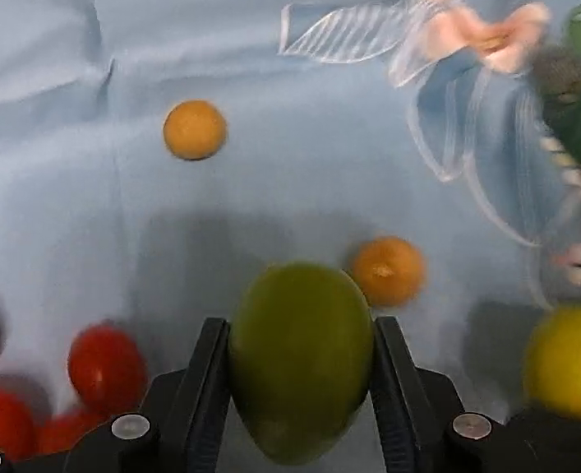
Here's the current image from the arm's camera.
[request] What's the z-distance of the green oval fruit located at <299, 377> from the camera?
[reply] 9.8 centimetres.
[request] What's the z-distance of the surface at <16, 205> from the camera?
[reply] 19.3 centimetres.
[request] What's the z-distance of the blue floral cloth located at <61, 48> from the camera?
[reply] 20.6 centimetres.
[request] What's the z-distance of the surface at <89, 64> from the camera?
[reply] 20.1 centimetres.
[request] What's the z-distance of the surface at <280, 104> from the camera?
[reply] 23.6 centimetres.
